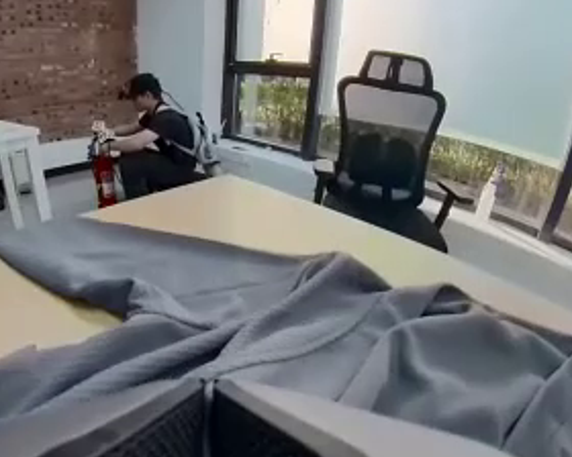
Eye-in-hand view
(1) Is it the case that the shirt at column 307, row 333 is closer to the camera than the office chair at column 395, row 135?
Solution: yes
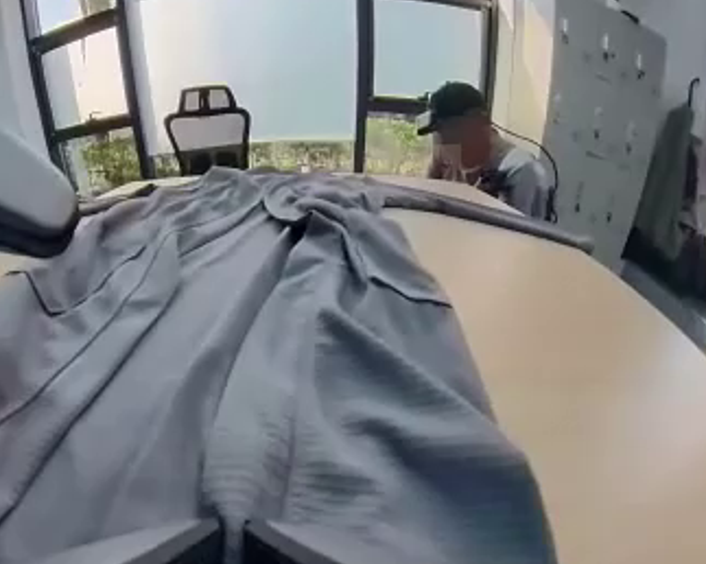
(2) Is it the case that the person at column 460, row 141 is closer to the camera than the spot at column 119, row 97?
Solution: yes
